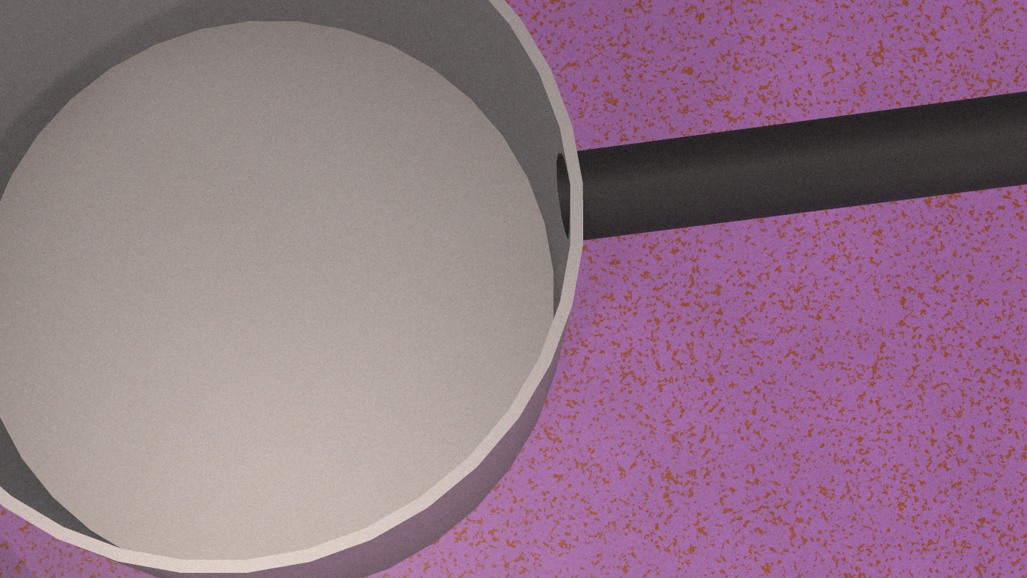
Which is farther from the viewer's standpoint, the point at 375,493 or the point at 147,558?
the point at 375,493

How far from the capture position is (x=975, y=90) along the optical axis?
2.098 ft

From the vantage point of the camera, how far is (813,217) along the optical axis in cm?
63.2

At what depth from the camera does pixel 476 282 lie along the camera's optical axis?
0.624 meters

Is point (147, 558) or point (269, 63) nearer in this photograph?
point (147, 558)

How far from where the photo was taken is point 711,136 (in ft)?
1.760

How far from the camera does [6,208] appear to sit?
628mm

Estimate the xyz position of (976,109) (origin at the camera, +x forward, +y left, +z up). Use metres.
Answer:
(0.523, -0.107, 0.042)

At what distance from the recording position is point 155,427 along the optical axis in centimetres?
61.5

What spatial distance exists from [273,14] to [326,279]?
0.077 metres

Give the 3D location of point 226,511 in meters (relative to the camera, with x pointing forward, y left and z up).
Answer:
(0.610, 0.078, -0.060)

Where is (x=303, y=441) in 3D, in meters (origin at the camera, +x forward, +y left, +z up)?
(0.614, 0.057, -0.042)

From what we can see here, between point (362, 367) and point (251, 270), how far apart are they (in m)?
0.041

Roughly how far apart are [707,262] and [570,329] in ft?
0.140

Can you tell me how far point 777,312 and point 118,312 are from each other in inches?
7.15

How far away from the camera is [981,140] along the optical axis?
520 mm

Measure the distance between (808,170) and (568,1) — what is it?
0.141 m

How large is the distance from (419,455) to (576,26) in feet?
0.430

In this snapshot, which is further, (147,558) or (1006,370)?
(1006,370)

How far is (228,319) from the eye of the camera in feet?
2.039

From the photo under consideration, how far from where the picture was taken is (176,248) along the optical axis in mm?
626
